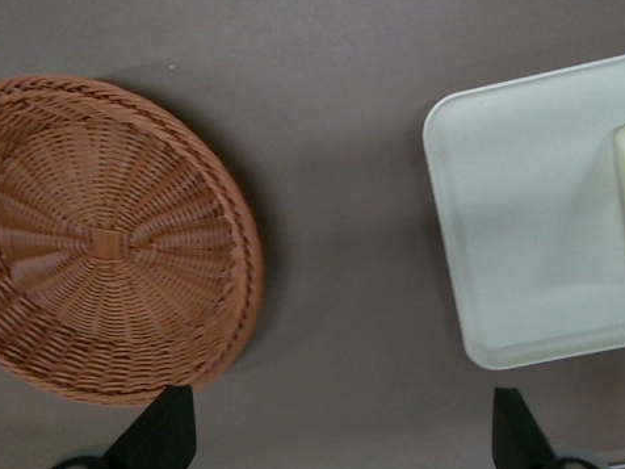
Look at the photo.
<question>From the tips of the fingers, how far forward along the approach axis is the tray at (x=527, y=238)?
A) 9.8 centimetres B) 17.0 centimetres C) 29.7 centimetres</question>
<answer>C</answer>
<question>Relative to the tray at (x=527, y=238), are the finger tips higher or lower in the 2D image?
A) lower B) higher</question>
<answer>A</answer>
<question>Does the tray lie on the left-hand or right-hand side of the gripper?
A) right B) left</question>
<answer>A</answer>
